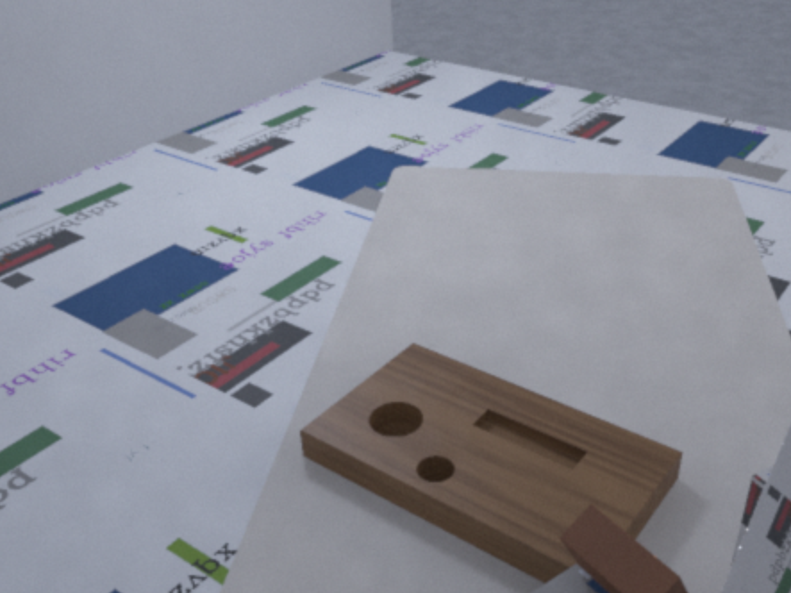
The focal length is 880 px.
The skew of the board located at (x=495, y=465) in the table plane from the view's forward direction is 50 degrees.
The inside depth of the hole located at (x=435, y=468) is 16mm.
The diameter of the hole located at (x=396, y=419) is 32mm.
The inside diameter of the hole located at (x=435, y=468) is 21mm.
